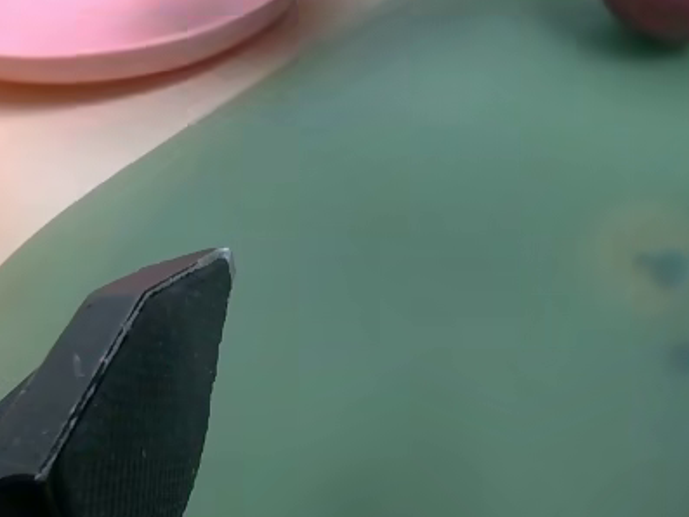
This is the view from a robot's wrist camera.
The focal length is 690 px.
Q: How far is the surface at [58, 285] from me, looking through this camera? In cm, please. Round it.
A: 20 cm
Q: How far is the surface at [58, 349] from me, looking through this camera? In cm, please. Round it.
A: 7 cm
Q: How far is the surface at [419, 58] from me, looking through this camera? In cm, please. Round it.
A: 27 cm
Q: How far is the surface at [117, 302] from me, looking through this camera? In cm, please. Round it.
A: 8 cm
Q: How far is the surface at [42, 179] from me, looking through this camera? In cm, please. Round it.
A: 23 cm
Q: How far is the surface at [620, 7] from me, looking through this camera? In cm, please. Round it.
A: 25 cm
